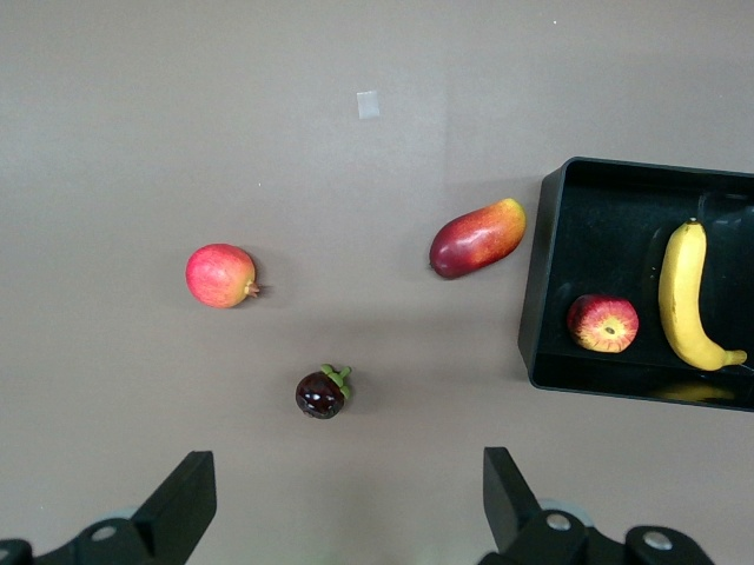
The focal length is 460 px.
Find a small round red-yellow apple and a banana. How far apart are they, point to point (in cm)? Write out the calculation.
Small round red-yellow apple: pixel (601, 320), depth ≈ 50.3 cm
Banana: pixel (689, 341), depth ≈ 53.1 cm
Offset across the image ≈ 12.1 cm
Depth offset = 53.1 − 50.3 = 2.8 cm
Total distance = √(offset across the image² + depth offset²) = √(12.1² + 2.8²) = 12.4 cm
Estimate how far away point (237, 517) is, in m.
0.648
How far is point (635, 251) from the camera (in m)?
0.550
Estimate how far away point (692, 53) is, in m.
0.505
